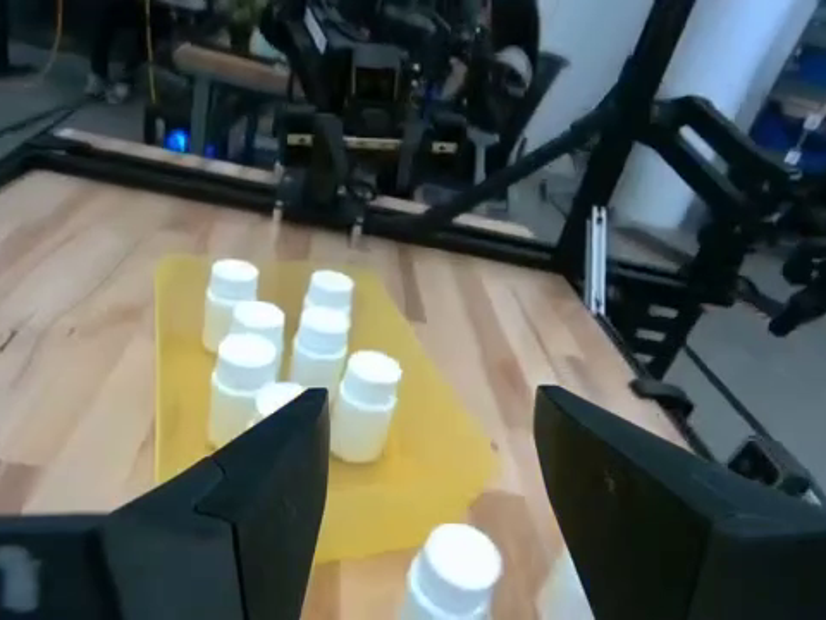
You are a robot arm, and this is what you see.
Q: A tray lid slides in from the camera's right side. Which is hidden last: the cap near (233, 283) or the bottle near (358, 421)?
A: The cap
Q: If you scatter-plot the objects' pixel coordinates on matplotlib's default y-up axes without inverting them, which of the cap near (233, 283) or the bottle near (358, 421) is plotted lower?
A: The cap
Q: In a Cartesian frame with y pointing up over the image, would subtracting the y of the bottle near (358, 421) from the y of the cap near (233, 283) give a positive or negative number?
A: Positive
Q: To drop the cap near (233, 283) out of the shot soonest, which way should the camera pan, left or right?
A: Right
